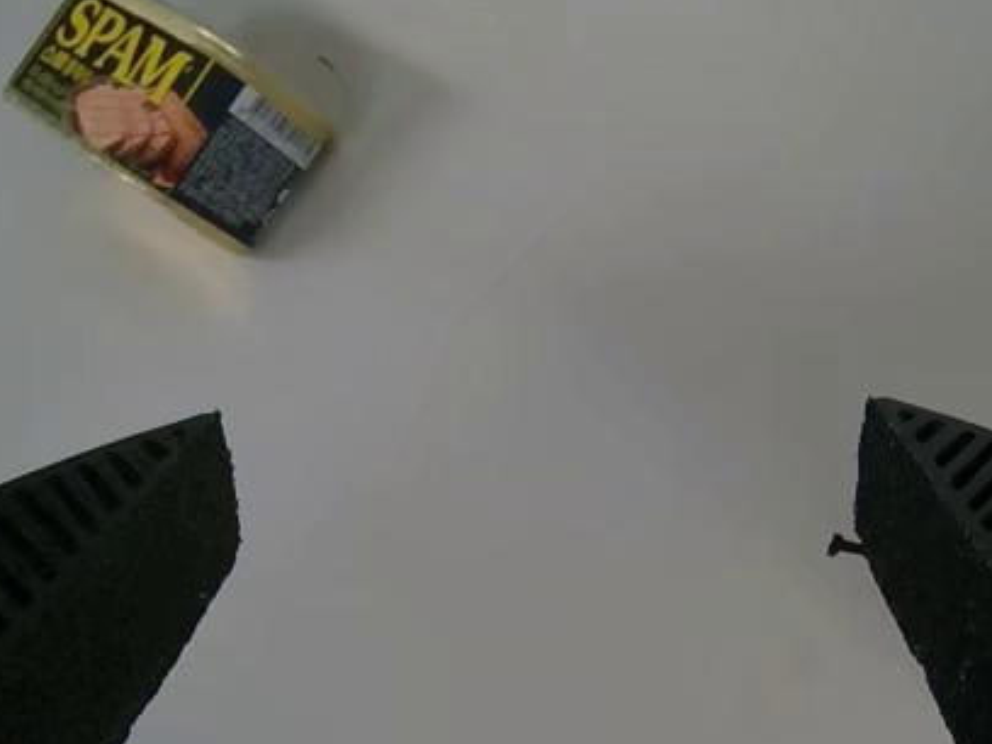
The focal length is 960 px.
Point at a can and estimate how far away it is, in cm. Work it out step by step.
Pixel: (132, 79)
Edges: (50, 25), (293, 189)
Span in the image = sqrt((293 - 50)**2 + (189 - 25)**2) = 293 px
Actual span ~ 9.3 cm
Distance from the camera = focal length * actual span / span in the image = 960 * 9.3 / 293 = 30.5 cm
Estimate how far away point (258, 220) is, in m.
0.304
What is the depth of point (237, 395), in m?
0.300
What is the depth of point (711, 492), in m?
0.236
